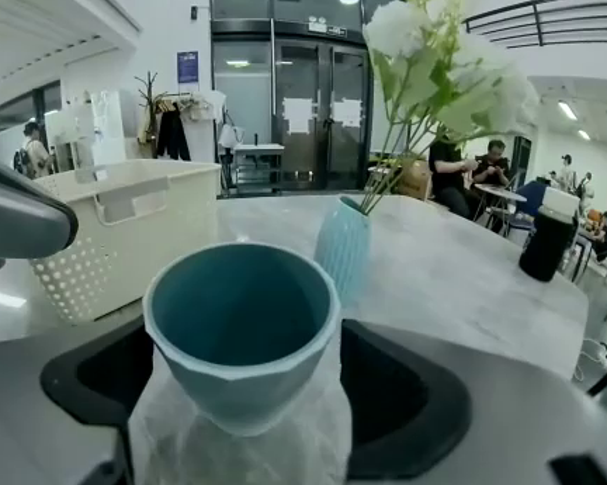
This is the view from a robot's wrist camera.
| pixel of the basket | (x=141, y=220) |
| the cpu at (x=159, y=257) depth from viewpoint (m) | Not in this picture. |
